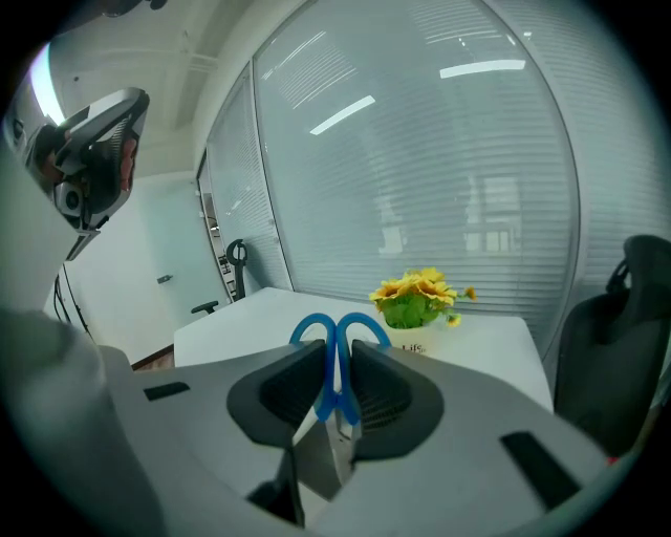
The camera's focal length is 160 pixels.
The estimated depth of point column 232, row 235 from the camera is 1141 millimetres.
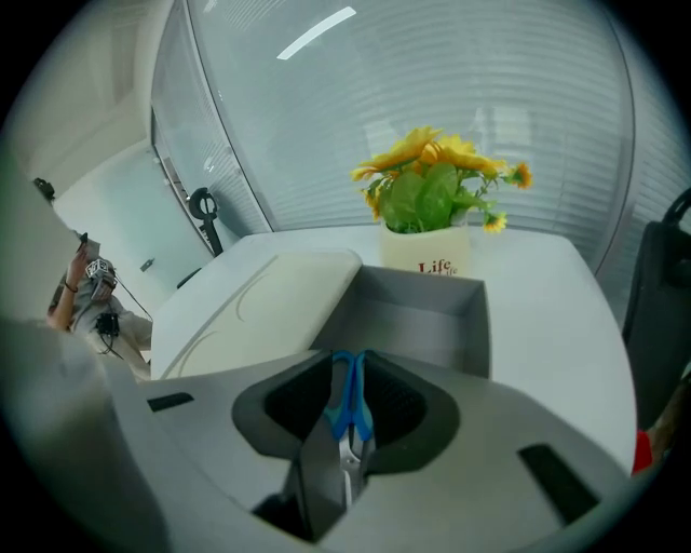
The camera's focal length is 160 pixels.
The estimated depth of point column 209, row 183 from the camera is 665 millimetres.
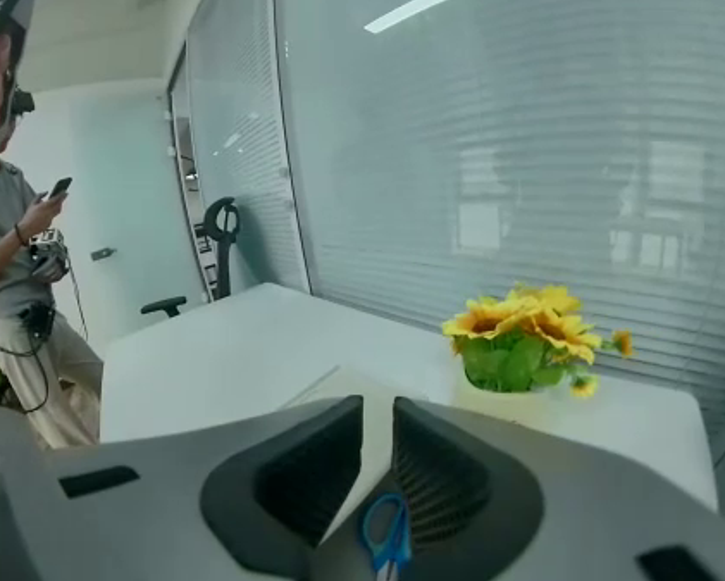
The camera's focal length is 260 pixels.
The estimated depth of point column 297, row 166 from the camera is 663 millimetres.
